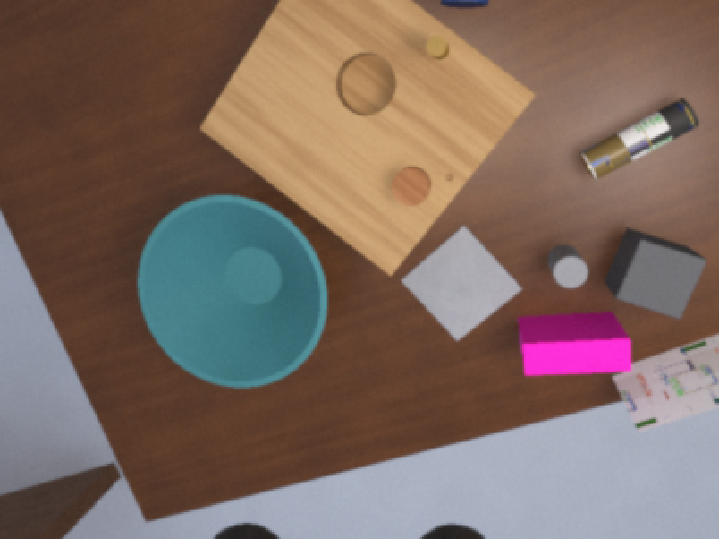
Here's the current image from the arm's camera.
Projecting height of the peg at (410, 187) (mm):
11 mm
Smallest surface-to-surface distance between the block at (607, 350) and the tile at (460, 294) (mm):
15 mm
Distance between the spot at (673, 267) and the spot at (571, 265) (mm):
61 mm
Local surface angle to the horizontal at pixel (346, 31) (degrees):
0 degrees
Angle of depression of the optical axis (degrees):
72 degrees
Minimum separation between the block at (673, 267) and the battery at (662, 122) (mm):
42 mm
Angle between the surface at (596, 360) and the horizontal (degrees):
0 degrees
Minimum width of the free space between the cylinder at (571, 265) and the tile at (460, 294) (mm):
25 mm
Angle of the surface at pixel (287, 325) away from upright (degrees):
41 degrees
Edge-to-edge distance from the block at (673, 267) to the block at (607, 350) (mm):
19 mm
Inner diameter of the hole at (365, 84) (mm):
39 mm
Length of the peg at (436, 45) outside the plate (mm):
32 mm
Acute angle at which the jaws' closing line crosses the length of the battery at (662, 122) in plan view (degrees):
32 degrees
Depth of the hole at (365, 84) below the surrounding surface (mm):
18 mm
